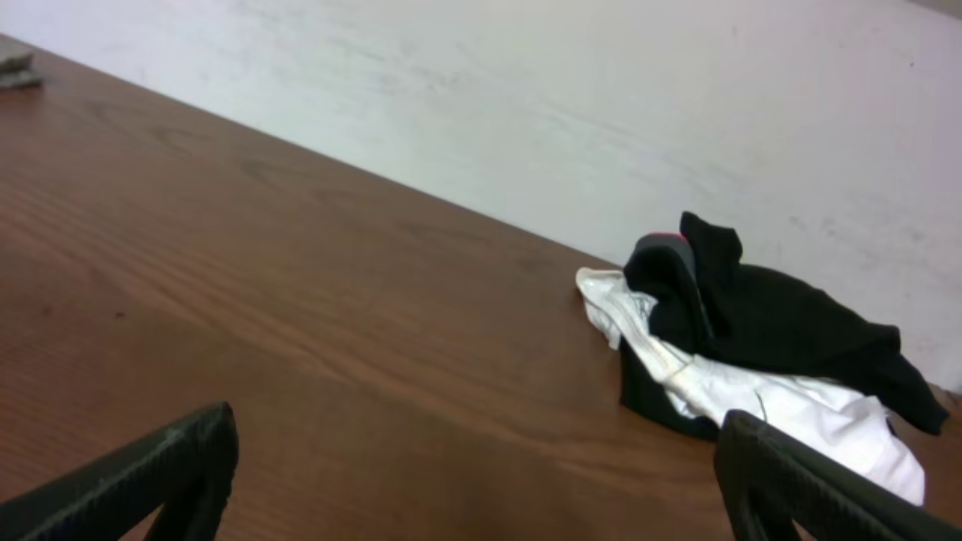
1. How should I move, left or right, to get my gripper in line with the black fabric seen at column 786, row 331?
Right
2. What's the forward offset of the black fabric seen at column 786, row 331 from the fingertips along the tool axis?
About 27.5 cm
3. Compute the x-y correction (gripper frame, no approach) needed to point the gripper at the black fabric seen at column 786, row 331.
Right 25.6 cm / down 14.4 cm
